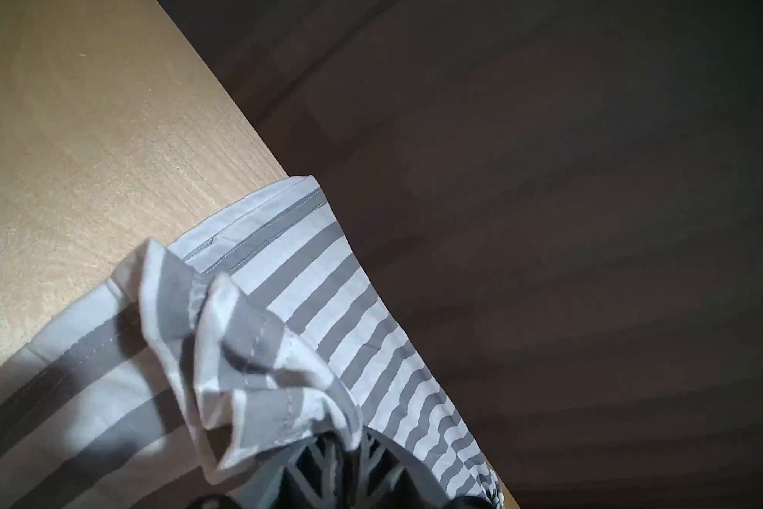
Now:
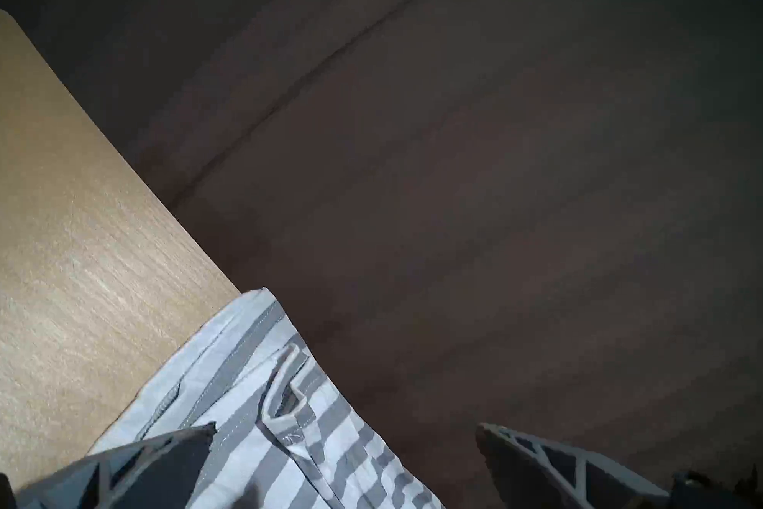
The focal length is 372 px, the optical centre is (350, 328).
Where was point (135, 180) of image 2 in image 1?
[207, 73]
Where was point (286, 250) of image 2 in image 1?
[375, 158]
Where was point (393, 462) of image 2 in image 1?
[411, 356]
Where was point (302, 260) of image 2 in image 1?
[390, 170]
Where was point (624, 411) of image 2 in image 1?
[701, 387]
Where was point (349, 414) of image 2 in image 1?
[374, 304]
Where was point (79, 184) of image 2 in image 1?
[157, 75]
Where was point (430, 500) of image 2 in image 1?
[442, 401]
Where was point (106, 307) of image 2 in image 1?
[167, 174]
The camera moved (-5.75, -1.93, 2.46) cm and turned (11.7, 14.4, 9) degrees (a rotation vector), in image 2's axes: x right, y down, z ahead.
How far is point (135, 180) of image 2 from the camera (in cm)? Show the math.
In image 1: (207, 73)
Lens distortion: too large to triangulate
Depth: about 22.0 cm
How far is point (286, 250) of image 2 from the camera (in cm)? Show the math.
In image 1: (375, 158)
Lens distortion: small
Corrected for the turn = (375, 158) rotated by (-11.7, -14.4, -9) degrees = (262, 246)
Parallax in x = 262 - 286 = -24 px
Pixels from centre = 262 - 350 = -88 px
Depth = (focal length * move right - pixels from centre * move ahead) / parallax = (372 * (-5.75) - (-88) * 2.46) / (-24) = (-2139 - (-216.48)) / (-24) = -1922.52 / (-24) = 80.1 cm
